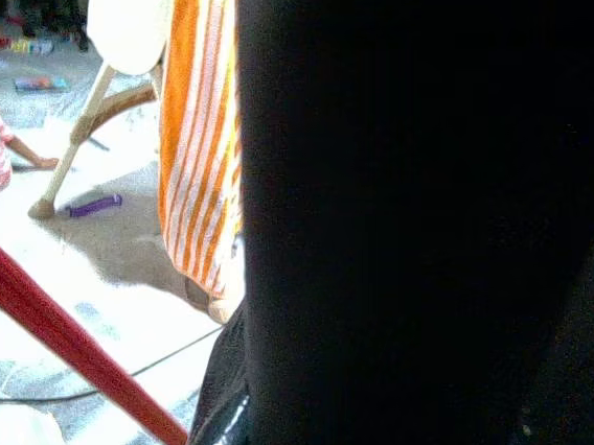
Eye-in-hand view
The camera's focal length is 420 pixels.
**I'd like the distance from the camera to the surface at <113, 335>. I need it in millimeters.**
907 mm

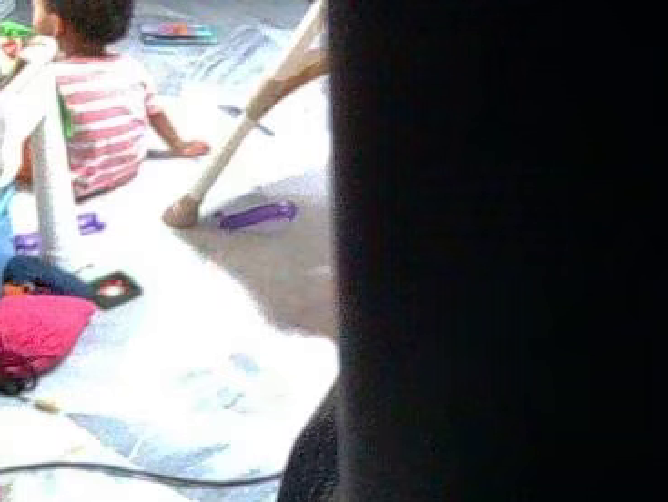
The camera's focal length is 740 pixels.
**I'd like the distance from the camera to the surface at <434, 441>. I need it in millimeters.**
64 mm

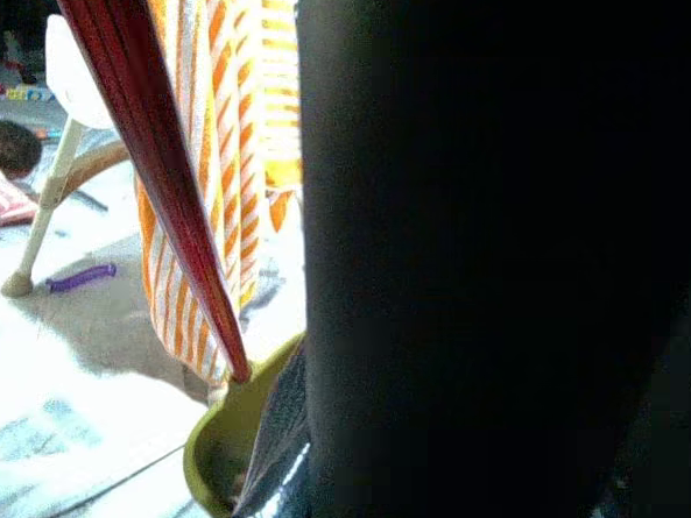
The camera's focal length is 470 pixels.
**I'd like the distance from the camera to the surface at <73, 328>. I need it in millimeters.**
1057 mm

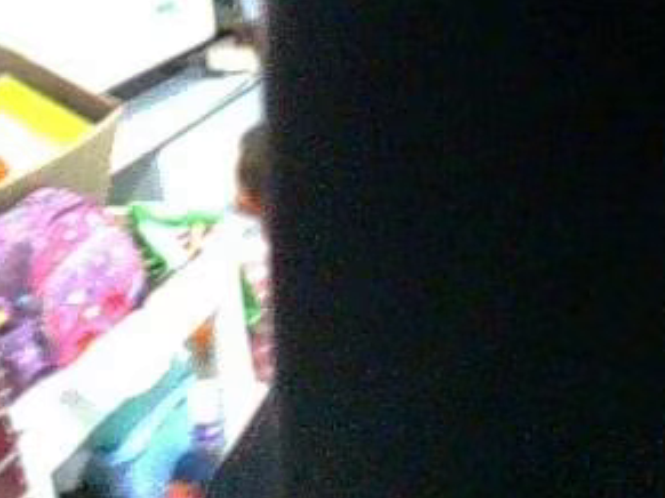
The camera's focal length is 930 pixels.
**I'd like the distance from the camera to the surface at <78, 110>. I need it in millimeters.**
1197 mm

